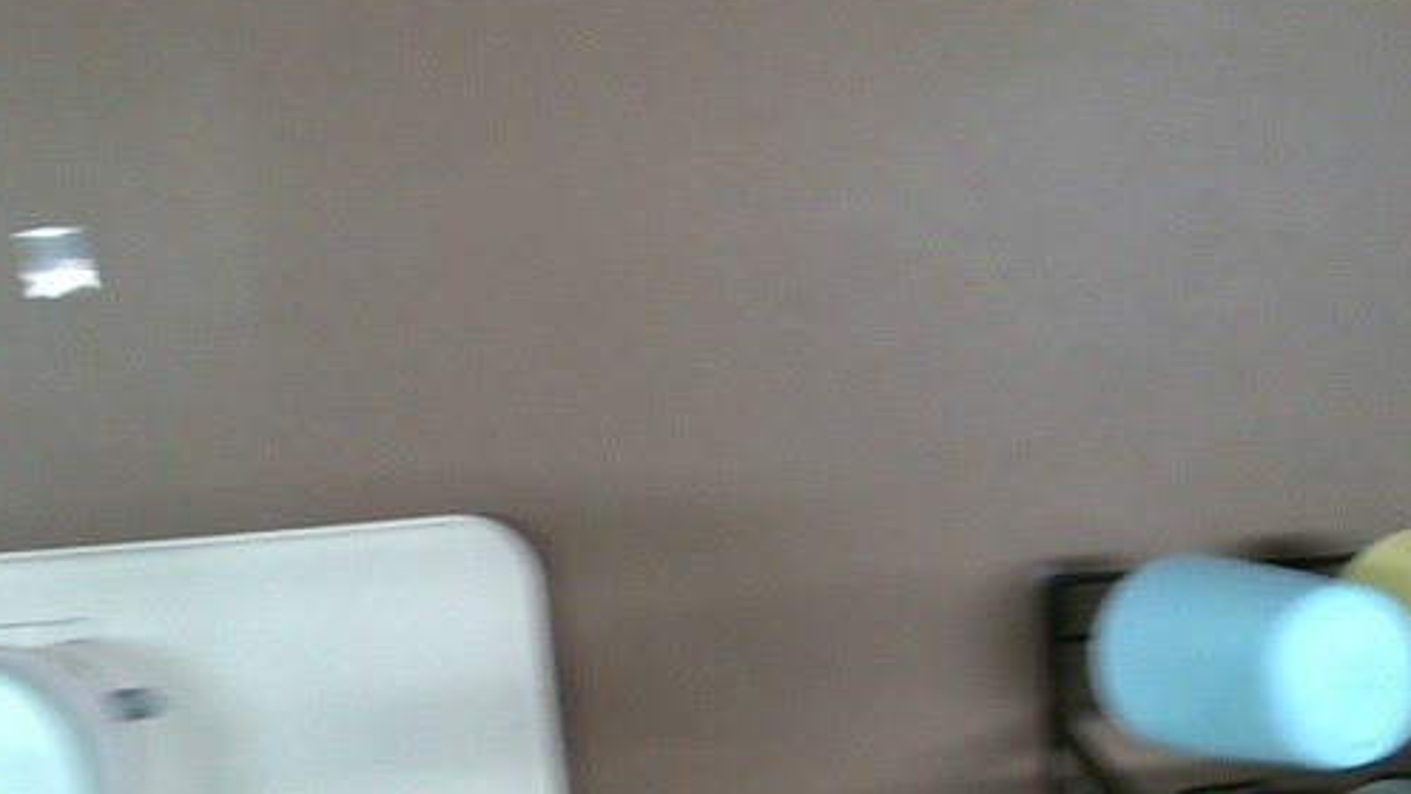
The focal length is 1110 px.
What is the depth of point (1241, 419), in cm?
48.5
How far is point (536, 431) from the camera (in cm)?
49.7
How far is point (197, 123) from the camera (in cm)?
48.5
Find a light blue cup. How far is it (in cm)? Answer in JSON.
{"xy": [1218, 655], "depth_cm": 36.3}
